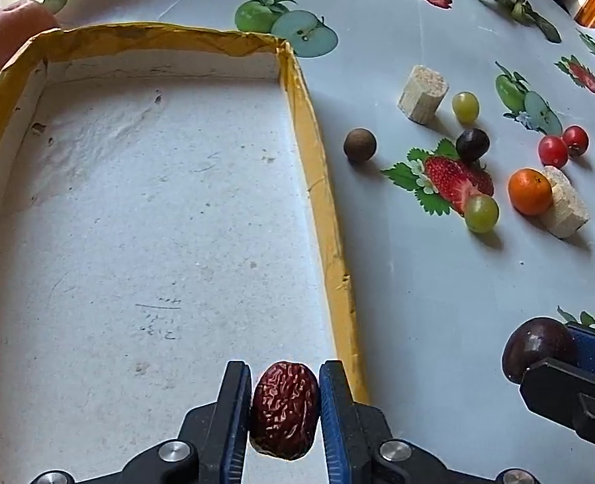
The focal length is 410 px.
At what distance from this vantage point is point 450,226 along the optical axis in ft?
0.831

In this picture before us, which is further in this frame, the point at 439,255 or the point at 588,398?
the point at 439,255

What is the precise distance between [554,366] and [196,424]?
105 millimetres

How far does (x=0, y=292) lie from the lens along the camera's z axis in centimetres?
16.8

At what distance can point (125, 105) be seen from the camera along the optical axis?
0.809ft

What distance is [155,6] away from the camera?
0.307m

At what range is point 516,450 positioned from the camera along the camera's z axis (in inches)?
6.99

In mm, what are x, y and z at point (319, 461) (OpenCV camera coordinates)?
(10, 97, 161)

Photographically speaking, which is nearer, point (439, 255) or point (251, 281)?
point (251, 281)

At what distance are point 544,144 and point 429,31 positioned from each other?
157 mm

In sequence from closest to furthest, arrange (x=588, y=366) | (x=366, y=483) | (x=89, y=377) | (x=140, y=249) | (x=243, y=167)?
(x=366, y=483)
(x=588, y=366)
(x=89, y=377)
(x=140, y=249)
(x=243, y=167)

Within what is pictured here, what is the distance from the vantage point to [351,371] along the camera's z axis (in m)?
0.155

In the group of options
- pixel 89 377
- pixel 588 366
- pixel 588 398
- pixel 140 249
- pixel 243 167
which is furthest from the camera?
pixel 243 167

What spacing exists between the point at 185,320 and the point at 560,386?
159 mm

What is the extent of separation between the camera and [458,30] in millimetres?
368

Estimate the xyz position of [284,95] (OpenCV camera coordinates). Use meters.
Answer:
(-0.008, -0.101, 0.268)

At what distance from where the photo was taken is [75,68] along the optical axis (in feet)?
0.786

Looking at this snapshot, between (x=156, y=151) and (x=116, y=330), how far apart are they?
0.113m

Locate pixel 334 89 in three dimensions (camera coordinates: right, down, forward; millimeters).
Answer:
(29, -118, 298)

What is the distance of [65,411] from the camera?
149 millimetres

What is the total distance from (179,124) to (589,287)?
1.039 feet

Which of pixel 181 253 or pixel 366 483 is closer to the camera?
pixel 366 483

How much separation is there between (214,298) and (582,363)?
164 millimetres
